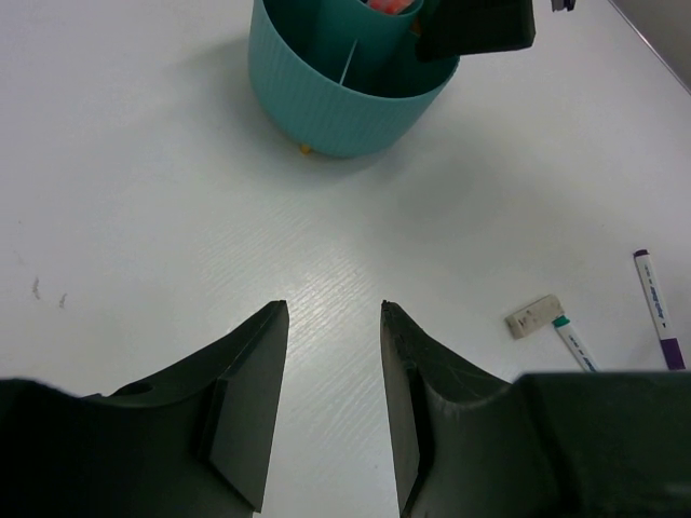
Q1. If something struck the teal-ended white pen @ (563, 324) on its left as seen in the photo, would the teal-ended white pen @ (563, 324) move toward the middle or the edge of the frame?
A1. the edge

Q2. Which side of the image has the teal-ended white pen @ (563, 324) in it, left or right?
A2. right

